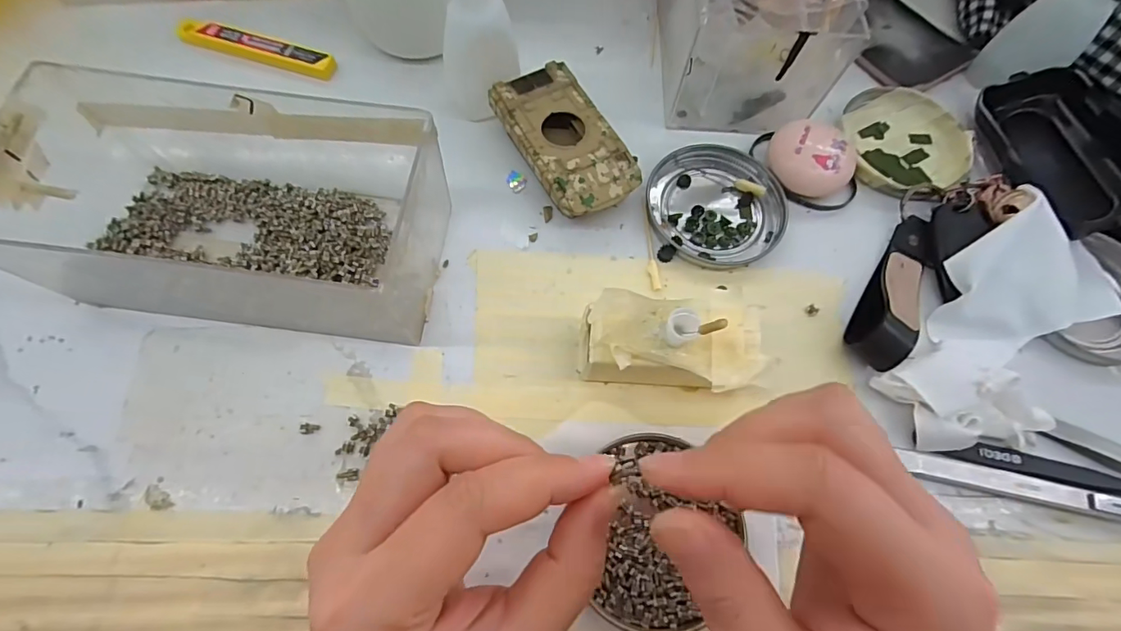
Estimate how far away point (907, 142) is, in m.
0.302
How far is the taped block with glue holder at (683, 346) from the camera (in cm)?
23.2
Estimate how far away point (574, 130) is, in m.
0.271
